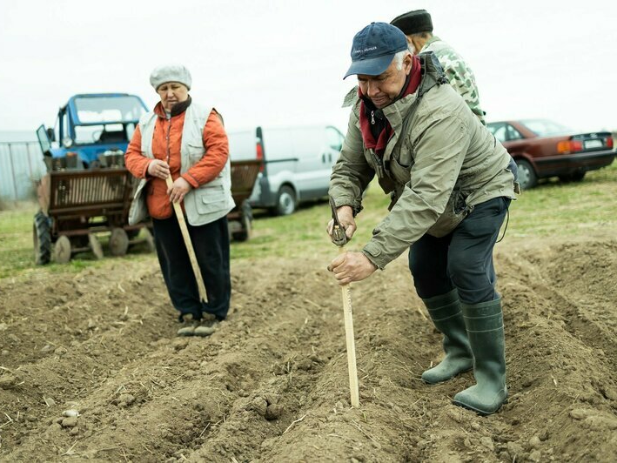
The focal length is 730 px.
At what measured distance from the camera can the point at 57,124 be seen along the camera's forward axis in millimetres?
11992

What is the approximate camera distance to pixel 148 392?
4.15m

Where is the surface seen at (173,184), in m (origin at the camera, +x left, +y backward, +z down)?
(0.97, -5.21, -0.34)

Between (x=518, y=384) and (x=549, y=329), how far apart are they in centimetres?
73

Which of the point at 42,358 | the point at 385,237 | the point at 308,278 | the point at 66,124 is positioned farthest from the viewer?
the point at 66,124

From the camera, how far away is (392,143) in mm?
3380

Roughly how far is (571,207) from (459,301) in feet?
26.3

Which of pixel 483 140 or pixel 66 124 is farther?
pixel 66 124

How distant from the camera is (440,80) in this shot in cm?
338

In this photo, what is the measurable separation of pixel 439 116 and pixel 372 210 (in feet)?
37.6

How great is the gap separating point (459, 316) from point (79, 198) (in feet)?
21.2

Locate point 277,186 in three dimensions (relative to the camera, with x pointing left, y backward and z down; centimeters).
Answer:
(62, -1445, -89)

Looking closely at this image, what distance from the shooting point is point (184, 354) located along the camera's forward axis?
492 centimetres

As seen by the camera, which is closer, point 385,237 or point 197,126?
point 385,237

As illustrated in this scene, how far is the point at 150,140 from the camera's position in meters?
5.42

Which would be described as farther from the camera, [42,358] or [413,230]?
[42,358]

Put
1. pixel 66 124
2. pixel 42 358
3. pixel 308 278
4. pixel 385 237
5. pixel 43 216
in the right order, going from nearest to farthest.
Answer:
pixel 385 237 < pixel 42 358 < pixel 308 278 < pixel 43 216 < pixel 66 124

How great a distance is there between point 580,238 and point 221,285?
13.8ft

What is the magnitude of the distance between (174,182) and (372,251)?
2466 millimetres

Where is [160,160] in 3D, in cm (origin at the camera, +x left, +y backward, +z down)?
(107, -526, -51)

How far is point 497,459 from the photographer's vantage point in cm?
309

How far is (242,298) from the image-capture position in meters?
6.58

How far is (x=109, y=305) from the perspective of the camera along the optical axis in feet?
21.0
